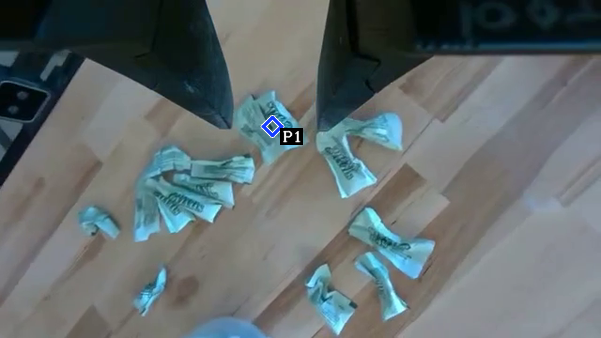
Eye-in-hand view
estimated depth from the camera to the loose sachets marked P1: 0.26 metres
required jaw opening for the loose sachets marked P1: 0.04 metres
